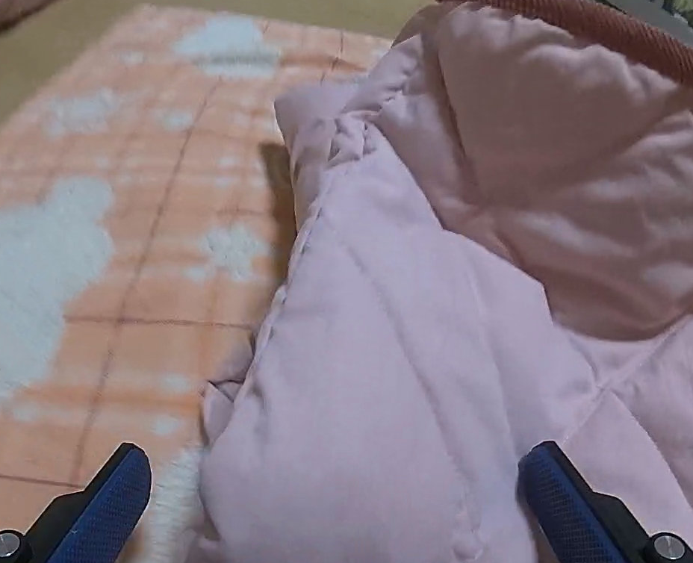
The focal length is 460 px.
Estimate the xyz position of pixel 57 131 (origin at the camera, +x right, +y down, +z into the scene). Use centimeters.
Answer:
(-19.6, -10.8, 25.9)

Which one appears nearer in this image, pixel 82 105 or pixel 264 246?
pixel 264 246

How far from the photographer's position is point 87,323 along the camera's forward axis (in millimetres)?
176

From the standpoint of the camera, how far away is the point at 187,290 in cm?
20.0

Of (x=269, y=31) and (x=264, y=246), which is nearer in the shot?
(x=264, y=246)

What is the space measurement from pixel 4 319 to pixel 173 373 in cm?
8.9

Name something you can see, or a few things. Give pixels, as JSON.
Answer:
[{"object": "pink quilted jacket", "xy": [523, 311]}]

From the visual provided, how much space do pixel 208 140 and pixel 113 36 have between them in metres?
0.217

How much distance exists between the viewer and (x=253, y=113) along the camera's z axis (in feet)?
1.002

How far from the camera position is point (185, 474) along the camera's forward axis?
146 millimetres

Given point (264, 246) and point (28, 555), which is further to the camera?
point (264, 246)

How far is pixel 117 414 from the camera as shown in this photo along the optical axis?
6.07 inches

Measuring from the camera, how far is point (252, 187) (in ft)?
0.839

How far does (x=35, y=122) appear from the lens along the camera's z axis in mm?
262

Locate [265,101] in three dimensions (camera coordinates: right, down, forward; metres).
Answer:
(-0.059, -0.134, 0.320)

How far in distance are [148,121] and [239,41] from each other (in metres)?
0.158

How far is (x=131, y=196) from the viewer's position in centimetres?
23.2

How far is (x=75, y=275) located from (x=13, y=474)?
98 mm
